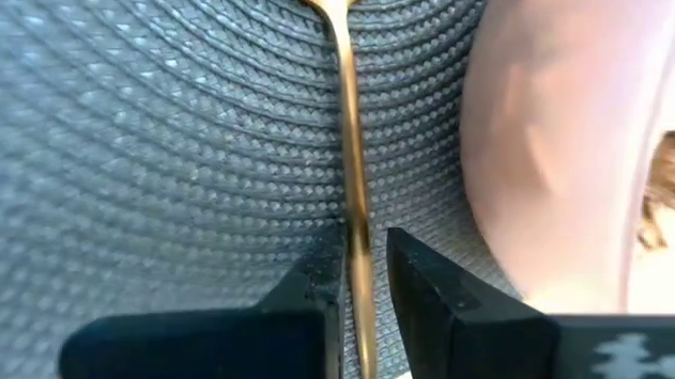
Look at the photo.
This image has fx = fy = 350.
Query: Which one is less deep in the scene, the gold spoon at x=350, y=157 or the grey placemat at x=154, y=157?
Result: grey placemat
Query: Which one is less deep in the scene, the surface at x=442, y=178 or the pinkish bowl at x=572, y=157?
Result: pinkish bowl at x=572, y=157
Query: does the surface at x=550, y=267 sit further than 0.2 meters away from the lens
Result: No
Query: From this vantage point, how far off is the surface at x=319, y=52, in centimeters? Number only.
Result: 9.2
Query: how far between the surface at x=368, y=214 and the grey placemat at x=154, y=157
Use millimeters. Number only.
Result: 63
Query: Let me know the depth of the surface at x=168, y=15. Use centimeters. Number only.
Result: 7.5
